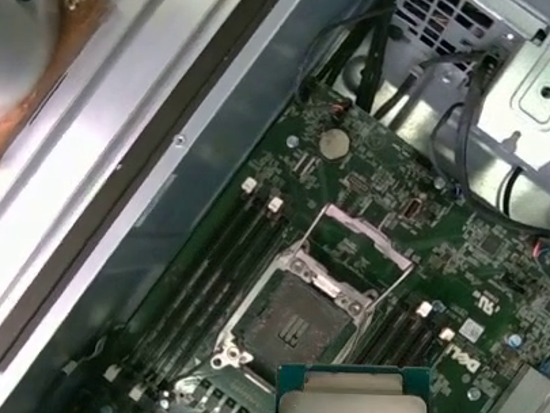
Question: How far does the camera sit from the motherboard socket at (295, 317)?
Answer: 34.9 centimetres

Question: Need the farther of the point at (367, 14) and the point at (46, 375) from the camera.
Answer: The point at (367, 14)

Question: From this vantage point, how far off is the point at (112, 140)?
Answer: 39.3 centimetres

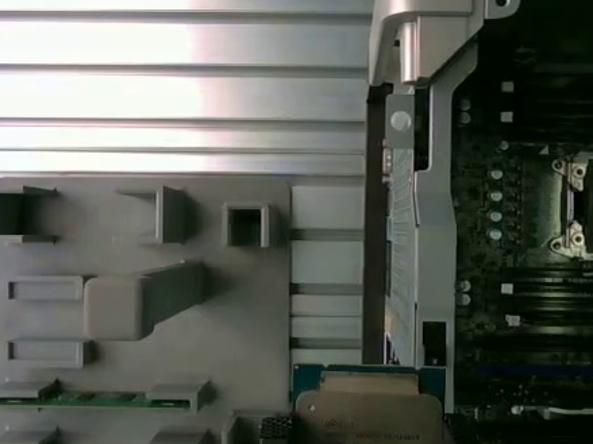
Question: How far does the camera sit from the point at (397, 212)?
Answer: 30.2 centimetres

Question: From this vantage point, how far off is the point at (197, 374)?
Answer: 39.2 centimetres

